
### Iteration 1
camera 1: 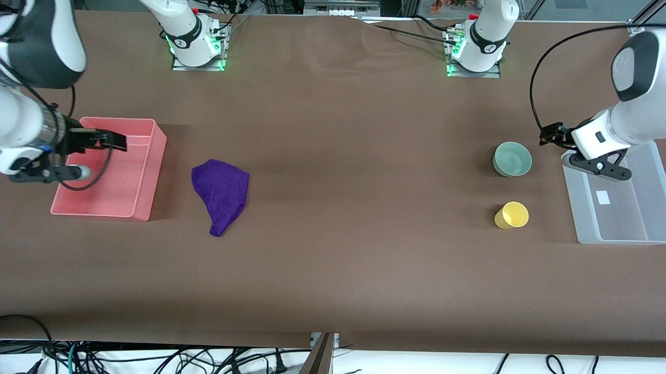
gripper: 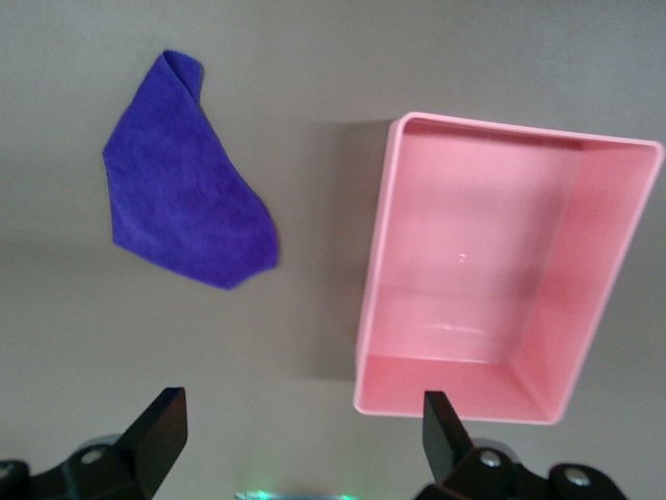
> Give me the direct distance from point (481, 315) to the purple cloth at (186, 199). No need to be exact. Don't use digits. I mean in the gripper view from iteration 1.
thirty-nine centimetres
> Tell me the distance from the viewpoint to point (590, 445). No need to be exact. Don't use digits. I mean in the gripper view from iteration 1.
sixty-one centimetres

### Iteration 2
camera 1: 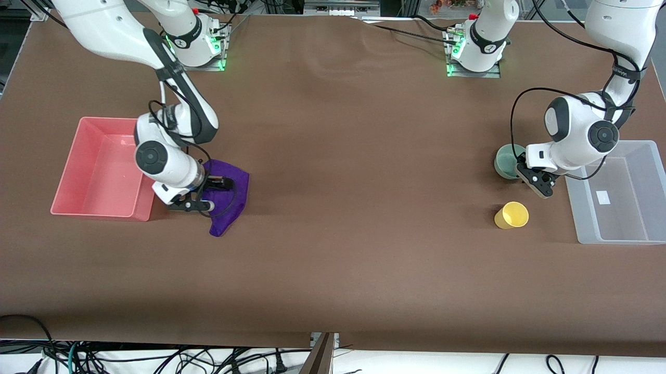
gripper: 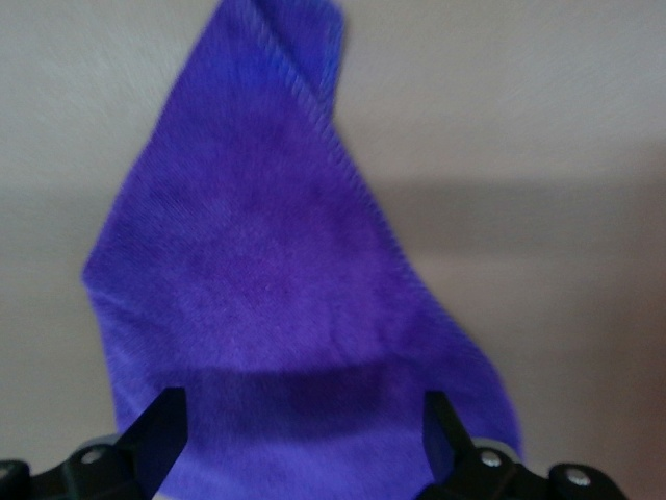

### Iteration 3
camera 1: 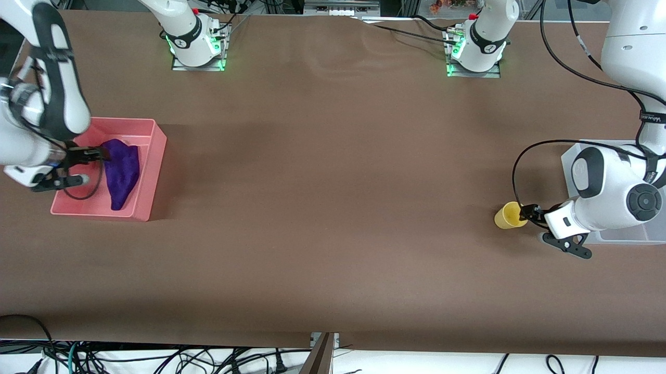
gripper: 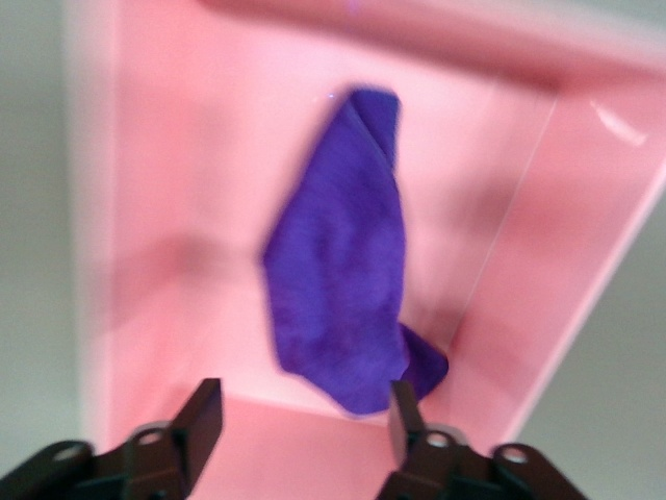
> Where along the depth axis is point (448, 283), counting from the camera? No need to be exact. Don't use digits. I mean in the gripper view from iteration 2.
seventeen centimetres
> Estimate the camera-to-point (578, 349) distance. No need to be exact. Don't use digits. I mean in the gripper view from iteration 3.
thirty-three centimetres
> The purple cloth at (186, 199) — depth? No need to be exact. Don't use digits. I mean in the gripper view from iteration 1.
forty-five centimetres
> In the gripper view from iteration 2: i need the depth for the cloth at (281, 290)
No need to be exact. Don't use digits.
seventeen centimetres
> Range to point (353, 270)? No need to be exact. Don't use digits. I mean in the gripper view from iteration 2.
seventeen centimetres
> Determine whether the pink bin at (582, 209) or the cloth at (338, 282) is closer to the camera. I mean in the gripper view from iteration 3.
the pink bin
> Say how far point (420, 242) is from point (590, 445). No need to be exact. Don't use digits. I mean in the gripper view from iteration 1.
forty-four centimetres
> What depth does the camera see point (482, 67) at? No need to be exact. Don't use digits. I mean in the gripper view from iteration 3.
twenty-four centimetres
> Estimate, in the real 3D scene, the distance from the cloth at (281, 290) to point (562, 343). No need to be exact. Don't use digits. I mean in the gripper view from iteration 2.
thirteen centimetres
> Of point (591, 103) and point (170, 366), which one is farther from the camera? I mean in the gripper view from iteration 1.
point (170, 366)
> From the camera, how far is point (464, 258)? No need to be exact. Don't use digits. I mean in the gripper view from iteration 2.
seventeen centimetres
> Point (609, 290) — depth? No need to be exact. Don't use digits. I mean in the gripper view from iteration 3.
thirty-one centimetres
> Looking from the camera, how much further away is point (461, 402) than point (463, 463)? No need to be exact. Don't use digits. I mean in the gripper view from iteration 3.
nineteen centimetres
